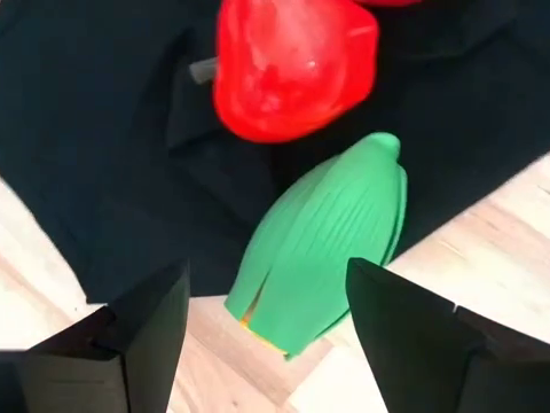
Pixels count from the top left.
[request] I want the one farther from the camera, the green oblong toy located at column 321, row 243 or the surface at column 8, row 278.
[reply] The surface at column 8, row 278.
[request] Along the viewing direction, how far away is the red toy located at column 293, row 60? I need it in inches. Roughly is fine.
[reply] 5 inches.
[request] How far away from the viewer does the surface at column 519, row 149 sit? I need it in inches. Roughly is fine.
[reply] 6 inches.
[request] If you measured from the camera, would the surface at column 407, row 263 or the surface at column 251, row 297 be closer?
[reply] The surface at column 251, row 297.
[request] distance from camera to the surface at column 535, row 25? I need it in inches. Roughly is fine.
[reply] 6 inches.
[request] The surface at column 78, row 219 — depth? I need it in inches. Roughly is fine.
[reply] 8 inches.
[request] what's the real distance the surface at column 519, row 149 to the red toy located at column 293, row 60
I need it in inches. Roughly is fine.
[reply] 4 inches.
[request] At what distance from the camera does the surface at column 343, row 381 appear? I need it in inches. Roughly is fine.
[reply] 7 inches.
